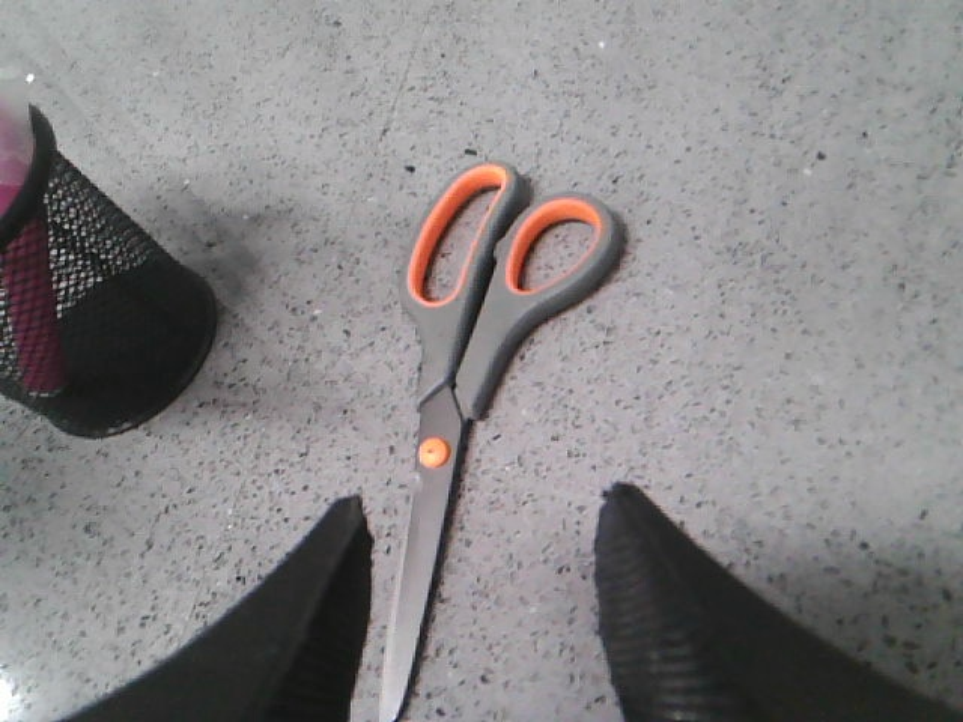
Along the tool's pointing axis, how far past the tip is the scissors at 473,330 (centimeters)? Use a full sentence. Along where the gripper points, the separation between its tips and the scissors at 473,330 is 14.6 cm.
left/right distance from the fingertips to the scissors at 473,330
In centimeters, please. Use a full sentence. The left-right offset of the scissors at 473,330 with respect to the end effector is 0.3 cm to the left.
